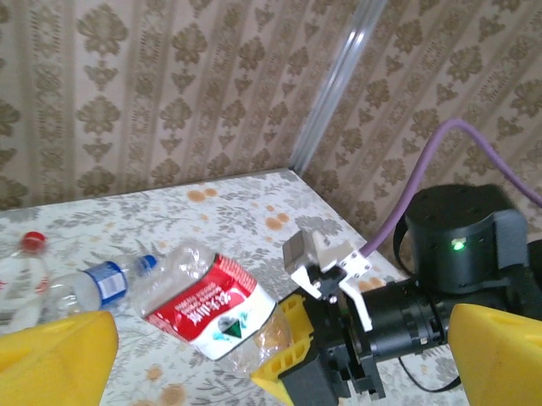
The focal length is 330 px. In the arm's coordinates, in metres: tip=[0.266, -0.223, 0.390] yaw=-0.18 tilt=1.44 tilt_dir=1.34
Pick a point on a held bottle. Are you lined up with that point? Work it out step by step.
Held bottle: at (207, 309)
Spot straight below the gripper: below the picture
Offset right in the picture ≈ -0.009 m
Offset up in the picture ≈ 0.096 m
Picture right, in the arm's axes = (cos(yaw), sin(yaw)) = (cos(-0.18), sin(-0.18)) = (0.984, -0.179)
Picture up, in the arm's axes = (-sin(yaw), cos(yaw)) = (0.179, 0.984)
Move = offset right · picture right + offset up · picture up = -0.009 · (0.984, -0.179) + 0.096 · (0.179, 0.984) = (0.008, 0.096) m
New position = tip + move = (0.266, -0.223) + (0.008, 0.096) = (0.274, -0.127) m
Length of the move = √(0.008² + 0.096²) = 0.096 m
Lined up (within 0.02 m)? 0.096 ≥ 0.02, so no
